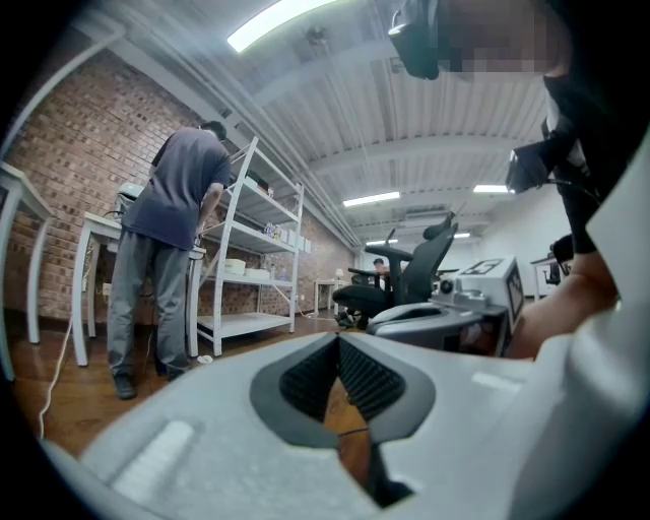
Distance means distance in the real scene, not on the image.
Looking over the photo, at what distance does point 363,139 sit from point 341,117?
54.1 cm

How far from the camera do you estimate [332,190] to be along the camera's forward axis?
11.586 ft

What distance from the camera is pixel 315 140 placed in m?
2.278

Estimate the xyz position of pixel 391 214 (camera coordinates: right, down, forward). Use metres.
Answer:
(1.911, -1.279, 4.322)

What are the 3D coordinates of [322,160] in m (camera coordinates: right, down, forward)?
(-0.101, -1.842, 2.644)

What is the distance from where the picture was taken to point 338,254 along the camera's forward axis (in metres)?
4.636

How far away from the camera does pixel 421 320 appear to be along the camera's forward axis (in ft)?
0.327

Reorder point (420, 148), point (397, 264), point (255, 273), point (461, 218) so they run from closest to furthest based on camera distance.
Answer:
1. point (397, 264)
2. point (255, 273)
3. point (420, 148)
4. point (461, 218)

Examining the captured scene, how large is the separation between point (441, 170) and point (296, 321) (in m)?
3.954

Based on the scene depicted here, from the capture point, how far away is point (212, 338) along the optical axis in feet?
2.855

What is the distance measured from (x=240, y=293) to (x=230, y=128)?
215.1 centimetres

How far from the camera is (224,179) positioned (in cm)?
67.6

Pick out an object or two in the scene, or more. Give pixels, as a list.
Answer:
- person (168, 254)

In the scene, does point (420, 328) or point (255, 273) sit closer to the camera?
point (420, 328)

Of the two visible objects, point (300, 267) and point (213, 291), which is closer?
point (213, 291)

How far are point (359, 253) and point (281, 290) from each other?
3.684m

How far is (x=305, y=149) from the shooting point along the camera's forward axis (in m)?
2.479

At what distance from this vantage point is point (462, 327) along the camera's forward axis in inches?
3.34
